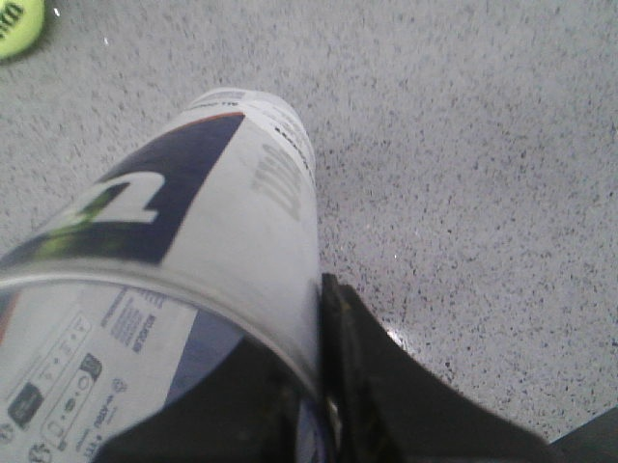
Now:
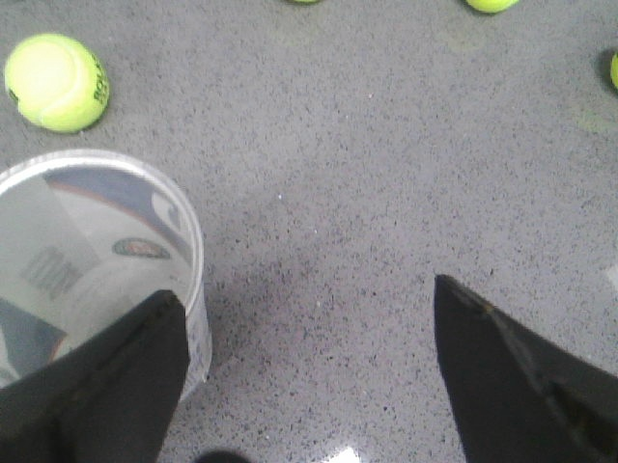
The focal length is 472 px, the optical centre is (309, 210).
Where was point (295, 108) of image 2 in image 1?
out of view
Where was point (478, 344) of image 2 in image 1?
on the gripper
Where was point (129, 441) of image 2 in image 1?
on the gripper
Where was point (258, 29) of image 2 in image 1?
out of view
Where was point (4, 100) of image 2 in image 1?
out of view
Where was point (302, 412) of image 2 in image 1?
[319, 122]
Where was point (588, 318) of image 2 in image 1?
out of view
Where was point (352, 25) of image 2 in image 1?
out of view
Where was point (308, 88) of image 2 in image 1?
out of view
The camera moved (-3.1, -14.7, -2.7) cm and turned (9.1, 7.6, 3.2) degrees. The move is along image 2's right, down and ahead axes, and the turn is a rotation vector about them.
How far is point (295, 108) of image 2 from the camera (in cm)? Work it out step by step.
Same point in image 1: out of view, so can't triangulate
Depth by eye: about 42.7 cm
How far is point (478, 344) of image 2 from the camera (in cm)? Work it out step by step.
Same point in image 1: it moves with the camera, so can't triangulate
Depth by eye: about 9.4 cm
